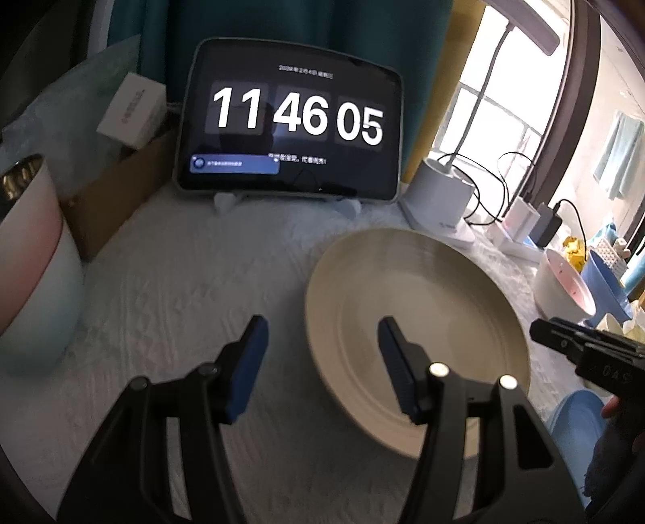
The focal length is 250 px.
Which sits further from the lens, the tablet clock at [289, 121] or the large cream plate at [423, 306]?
the tablet clock
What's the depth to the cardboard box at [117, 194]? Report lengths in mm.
152 millimeters
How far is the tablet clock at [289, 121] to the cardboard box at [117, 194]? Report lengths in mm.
179 millimeters
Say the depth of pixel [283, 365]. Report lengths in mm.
134 millimeters
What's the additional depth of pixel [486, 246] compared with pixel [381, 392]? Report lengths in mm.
165 millimeters
